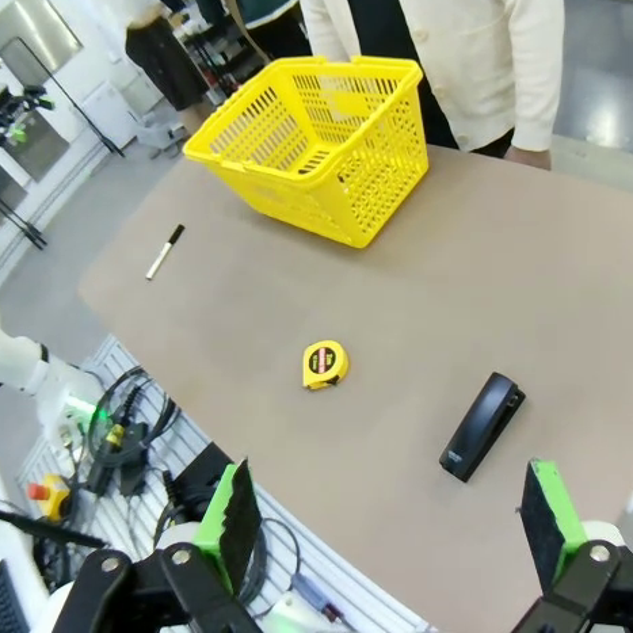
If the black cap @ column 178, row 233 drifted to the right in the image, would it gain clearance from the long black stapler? no
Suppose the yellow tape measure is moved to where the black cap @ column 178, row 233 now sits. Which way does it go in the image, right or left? left
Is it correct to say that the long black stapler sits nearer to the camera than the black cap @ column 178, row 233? yes
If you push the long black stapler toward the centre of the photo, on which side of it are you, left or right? right
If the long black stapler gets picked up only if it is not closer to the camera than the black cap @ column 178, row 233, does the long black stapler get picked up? no
